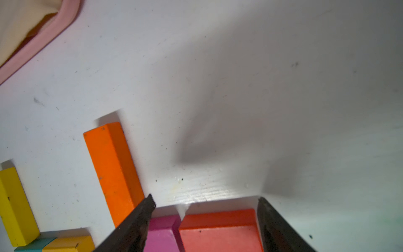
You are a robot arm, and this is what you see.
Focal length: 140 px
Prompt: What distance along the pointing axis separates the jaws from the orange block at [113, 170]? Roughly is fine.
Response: Approximately 3cm.

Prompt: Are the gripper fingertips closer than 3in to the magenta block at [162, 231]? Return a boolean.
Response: True

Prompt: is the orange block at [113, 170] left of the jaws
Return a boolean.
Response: True

